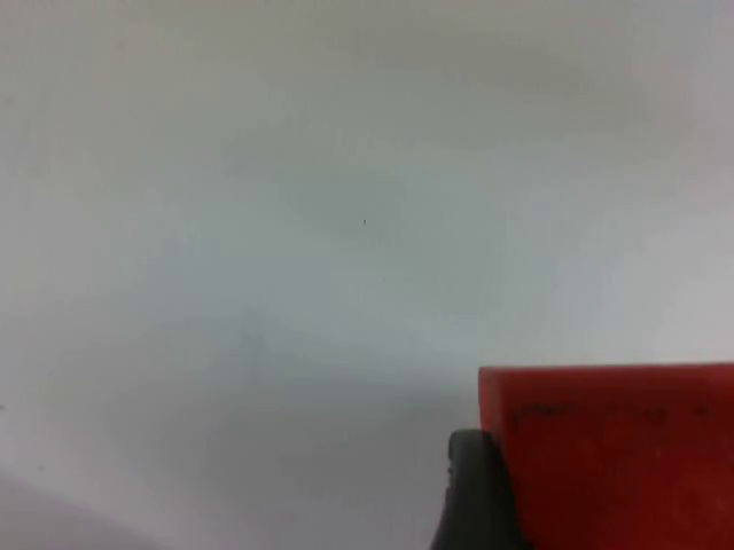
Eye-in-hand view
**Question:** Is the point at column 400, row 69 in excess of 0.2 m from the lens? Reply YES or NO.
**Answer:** YES.

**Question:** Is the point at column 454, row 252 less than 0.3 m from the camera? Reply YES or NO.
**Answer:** YES.

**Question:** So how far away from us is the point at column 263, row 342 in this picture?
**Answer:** 0.237 m.

